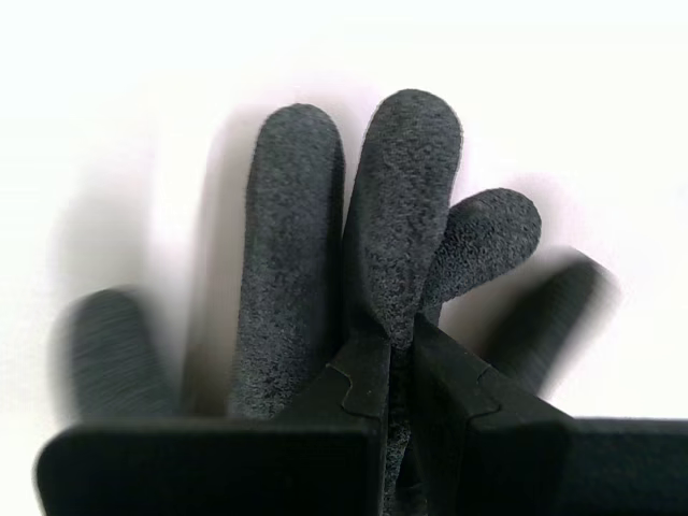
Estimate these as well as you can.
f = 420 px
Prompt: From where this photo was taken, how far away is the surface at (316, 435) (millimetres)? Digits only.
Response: 33

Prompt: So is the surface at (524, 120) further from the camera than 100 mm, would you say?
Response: Yes

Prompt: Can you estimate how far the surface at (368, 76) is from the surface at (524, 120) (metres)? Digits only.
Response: 0.047

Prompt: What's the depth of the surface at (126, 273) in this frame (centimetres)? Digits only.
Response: 11.9

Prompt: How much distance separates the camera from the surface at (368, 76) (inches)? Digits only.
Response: 4.4

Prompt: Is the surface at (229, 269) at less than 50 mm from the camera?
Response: No

